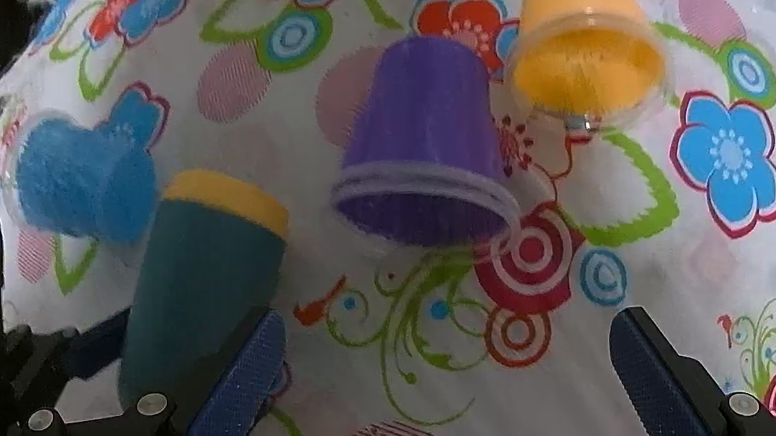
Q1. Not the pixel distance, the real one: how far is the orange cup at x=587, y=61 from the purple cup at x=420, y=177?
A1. 0.131 m.

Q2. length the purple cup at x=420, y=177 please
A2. 0.089 m.

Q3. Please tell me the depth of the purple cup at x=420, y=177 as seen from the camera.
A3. 0.136 m.

